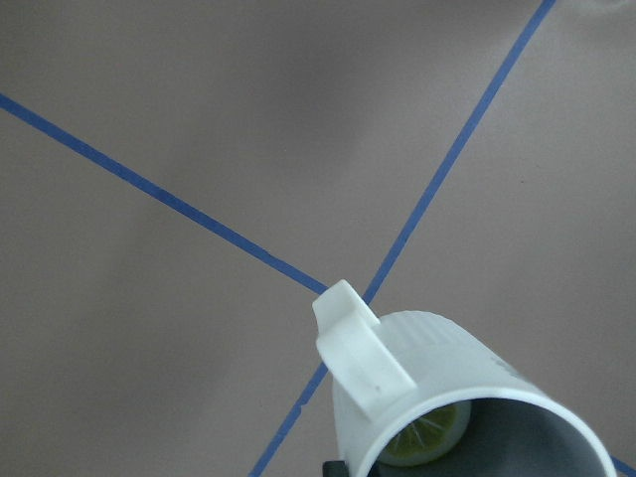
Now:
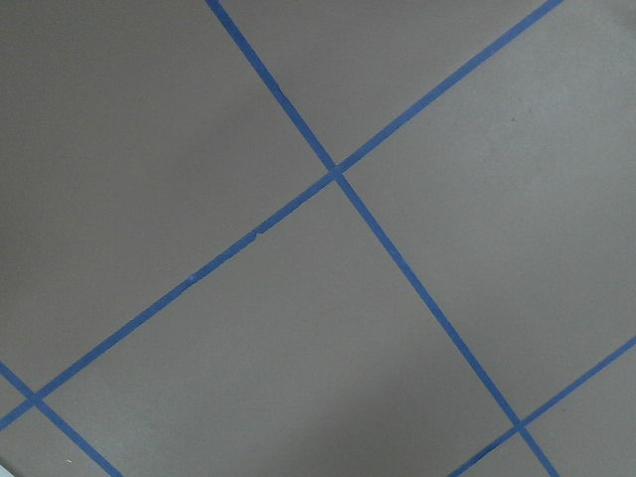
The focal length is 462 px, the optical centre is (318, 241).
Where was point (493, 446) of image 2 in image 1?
out of view
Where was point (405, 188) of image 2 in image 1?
[438, 297]
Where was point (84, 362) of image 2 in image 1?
out of view
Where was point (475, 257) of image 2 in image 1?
[540, 336]
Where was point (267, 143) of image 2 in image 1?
[277, 313]
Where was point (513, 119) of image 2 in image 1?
[523, 182]
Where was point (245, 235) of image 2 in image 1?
[290, 414]
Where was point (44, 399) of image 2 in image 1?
out of view
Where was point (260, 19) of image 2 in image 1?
[223, 195]
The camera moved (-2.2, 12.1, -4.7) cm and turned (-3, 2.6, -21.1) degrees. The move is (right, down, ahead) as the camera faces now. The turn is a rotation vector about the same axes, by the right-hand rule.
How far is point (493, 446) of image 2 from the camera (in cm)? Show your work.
In image 1: out of view, so can't triangulate
Depth by eye ≈ 57.6 cm
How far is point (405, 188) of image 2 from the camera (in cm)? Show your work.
In image 1: (438, 297)
Lens distortion: small
Without the rotation = (438, 297) rotated by (3, -2.6, 21.1) degrees = (392, 308)
Parallax in y = 308 − 188 = 120 px
Pixels from centre = 308 − 241 = 67 px
Depth = (focal length × move down − pixels from centre × move ahead) ÷ parallax = (462 × 12.1 − 67 × (-4.7)) ÷ 120 = (5590.2 − (-314.9)) ÷ 120 = 5905.1 ÷ 120 = 49.2 cm
